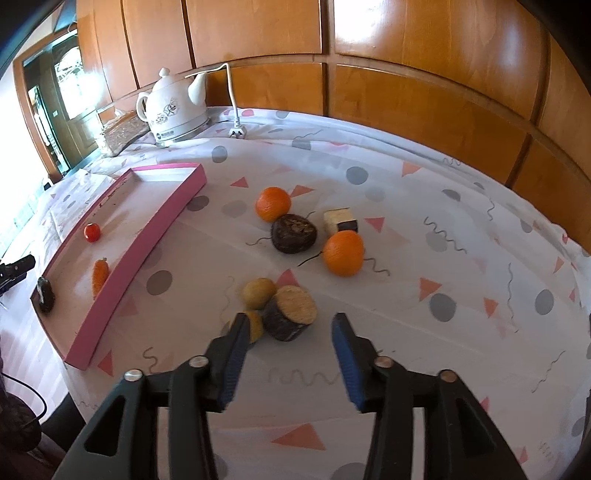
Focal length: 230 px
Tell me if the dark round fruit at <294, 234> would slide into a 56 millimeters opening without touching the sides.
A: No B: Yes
B
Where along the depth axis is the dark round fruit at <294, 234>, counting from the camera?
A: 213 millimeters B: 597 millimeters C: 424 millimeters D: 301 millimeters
A
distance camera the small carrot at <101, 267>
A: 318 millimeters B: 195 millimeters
B
